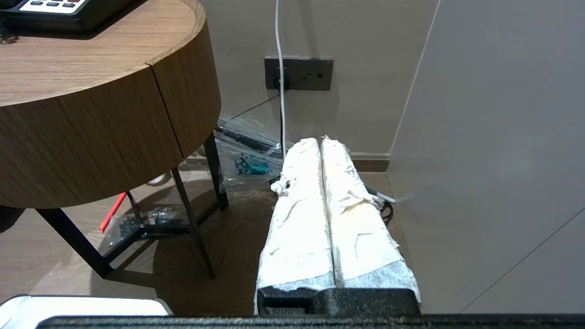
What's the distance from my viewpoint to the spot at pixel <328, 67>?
Maybe 73.7cm.

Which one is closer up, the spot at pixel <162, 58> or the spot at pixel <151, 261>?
The nearer one is the spot at pixel <162, 58>.

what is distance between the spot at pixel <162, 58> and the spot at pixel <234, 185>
They're about 53.2cm apart.

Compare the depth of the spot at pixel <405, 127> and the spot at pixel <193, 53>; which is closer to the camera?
The spot at pixel <193, 53> is closer.

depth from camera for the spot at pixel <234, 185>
Somewhere near 83.8cm.

